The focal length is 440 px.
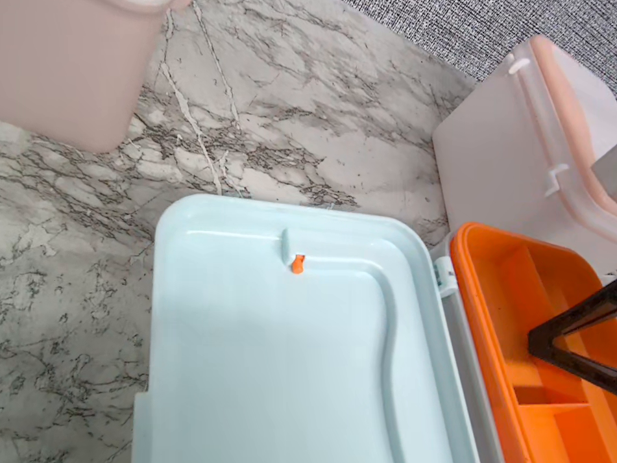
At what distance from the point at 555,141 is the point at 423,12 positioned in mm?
357

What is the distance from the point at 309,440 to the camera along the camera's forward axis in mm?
191

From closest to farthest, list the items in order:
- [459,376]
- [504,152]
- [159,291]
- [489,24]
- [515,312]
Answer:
[159,291]
[459,376]
[515,312]
[504,152]
[489,24]

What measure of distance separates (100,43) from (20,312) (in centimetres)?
14.6

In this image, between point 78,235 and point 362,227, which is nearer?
point 362,227

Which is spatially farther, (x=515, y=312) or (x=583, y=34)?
(x=583, y=34)

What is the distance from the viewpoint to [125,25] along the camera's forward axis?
232mm

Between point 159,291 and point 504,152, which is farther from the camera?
point 504,152

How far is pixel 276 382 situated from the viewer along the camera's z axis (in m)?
0.20

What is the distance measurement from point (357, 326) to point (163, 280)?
0.10 meters

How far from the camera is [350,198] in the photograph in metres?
0.43

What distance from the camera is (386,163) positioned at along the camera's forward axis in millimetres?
488

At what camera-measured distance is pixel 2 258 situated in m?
0.24

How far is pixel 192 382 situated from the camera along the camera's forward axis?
181 mm

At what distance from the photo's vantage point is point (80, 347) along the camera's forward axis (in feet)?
0.80

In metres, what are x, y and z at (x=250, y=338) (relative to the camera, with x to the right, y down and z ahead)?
(-0.028, 0.048, 0.203)

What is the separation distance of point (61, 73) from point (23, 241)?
0.311 feet

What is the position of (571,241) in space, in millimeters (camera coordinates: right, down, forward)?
(237, 10, 399)

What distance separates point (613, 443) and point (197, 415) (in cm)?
27.1

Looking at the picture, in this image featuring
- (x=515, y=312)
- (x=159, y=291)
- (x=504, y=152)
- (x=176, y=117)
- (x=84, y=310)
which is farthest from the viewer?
(x=504, y=152)

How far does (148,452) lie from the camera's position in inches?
6.00

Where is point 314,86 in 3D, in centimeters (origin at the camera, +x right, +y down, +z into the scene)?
(0.6, -14.5, 48.2)

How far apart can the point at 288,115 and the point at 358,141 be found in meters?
0.09
